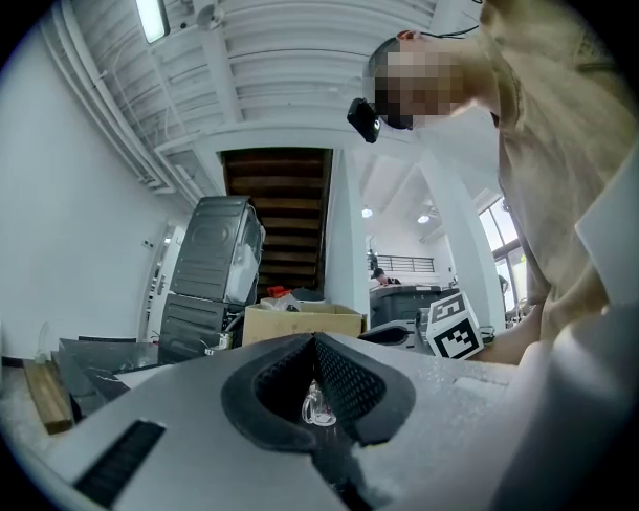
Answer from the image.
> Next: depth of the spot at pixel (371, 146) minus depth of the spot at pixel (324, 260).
-1.05 metres
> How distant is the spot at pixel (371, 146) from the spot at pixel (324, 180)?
0.65 metres
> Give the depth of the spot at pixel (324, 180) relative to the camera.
1.74 metres
